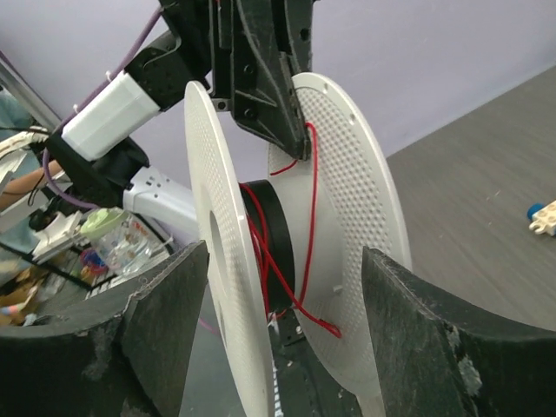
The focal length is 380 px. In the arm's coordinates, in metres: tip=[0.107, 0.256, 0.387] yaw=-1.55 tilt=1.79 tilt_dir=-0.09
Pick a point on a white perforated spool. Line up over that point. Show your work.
White perforated spool: at (356, 178)
Going straight down, the gripper lands at: (282, 252)
Offset right in the picture ~ 0.035 m
Offset up in the picture ~ 0.037 m
Picture right, in the arm's axes = (cos(yaw), sin(yaw)) = (cos(-1.55), sin(-1.55)) = (0.021, -1.000)
Picture up, in the arm's axes = (-sin(yaw), cos(yaw)) = (1.000, 0.021)
Move = offset right * picture right + offset up * picture up = 0.035 * (0.021, -1.000) + 0.037 * (1.000, 0.021) = (0.038, -0.034) m
Target = tip + move = (0.107, 0.256) + (0.038, -0.034) = (0.145, 0.222) m
Distance to move = sqrt(0.038**2 + (-0.034)**2) = 0.051 m
Lined up before the move (within 0.02 m)? 0.051 >= 0.02, so no
